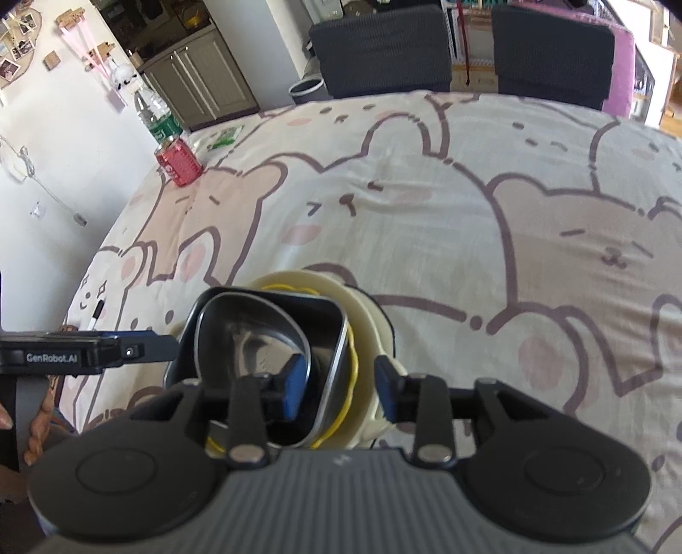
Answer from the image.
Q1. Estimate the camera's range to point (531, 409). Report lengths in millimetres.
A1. 70 millimetres

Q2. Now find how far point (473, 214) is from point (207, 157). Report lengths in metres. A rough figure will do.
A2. 0.53 metres

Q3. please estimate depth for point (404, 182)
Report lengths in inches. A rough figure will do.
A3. 15 inches

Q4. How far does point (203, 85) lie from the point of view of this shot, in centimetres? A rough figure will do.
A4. 201 centimetres

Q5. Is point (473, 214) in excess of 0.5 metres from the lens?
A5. nope

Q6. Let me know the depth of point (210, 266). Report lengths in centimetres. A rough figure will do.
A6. 40 centimetres

